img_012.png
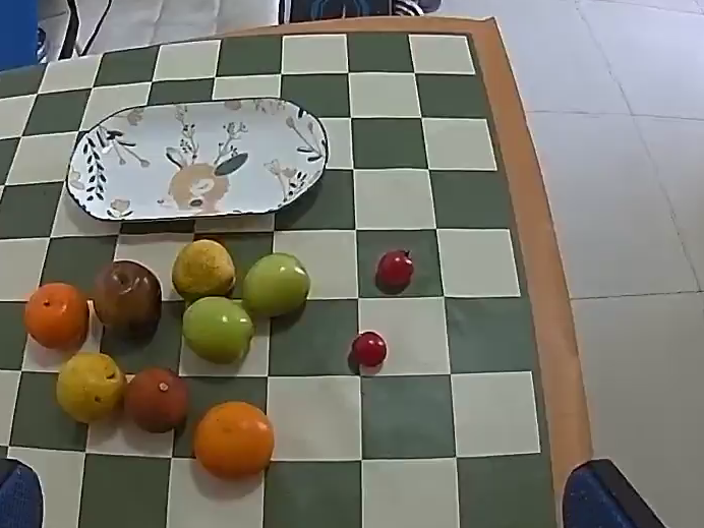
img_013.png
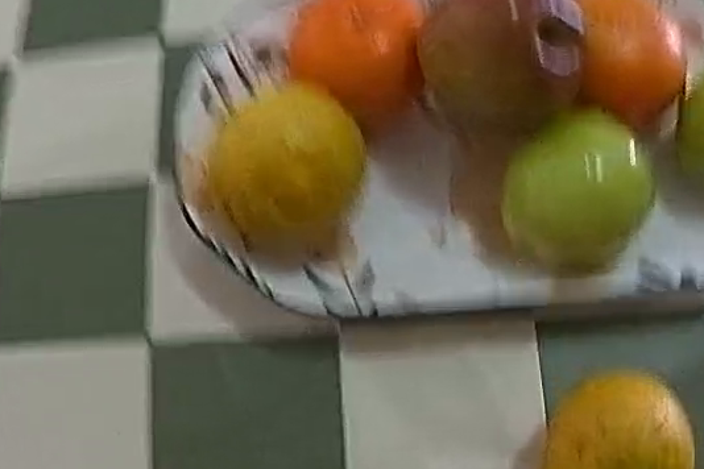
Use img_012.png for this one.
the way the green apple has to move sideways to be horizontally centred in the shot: right.
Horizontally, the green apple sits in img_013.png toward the right.
